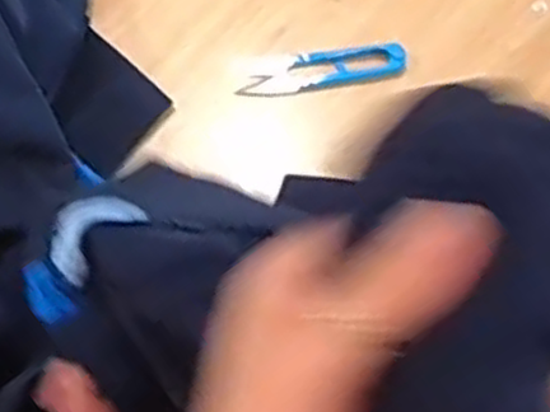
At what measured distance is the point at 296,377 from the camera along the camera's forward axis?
235 millimetres

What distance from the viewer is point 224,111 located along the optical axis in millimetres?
628

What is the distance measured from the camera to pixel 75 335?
16.43 inches

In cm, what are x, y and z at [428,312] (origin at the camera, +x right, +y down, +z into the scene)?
(3.8, 2.6, 22.8)

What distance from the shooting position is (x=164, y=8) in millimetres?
668

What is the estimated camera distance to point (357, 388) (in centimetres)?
22.9

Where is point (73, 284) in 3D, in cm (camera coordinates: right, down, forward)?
(-9.2, 3.6, 41.9)

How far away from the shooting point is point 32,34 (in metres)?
0.59

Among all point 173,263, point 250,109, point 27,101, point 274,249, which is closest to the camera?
point 274,249

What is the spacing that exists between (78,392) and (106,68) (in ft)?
1.02

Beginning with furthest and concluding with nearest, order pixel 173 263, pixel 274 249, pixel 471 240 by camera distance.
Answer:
pixel 173 263, pixel 274 249, pixel 471 240

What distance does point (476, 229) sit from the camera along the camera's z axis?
8.96 inches

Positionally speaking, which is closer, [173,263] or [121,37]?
[173,263]

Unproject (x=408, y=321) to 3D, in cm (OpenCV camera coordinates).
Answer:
(3.3, 2.9, 22.8)

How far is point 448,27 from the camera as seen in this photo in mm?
659

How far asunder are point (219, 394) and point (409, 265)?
0.209 feet

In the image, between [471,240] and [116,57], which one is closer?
[471,240]

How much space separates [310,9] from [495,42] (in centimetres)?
13.6

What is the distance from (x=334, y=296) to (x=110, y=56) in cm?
45.1

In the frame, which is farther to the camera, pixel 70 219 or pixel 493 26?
pixel 493 26

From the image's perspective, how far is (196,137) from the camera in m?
0.61

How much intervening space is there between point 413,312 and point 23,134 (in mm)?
371

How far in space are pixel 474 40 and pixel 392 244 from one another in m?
0.45
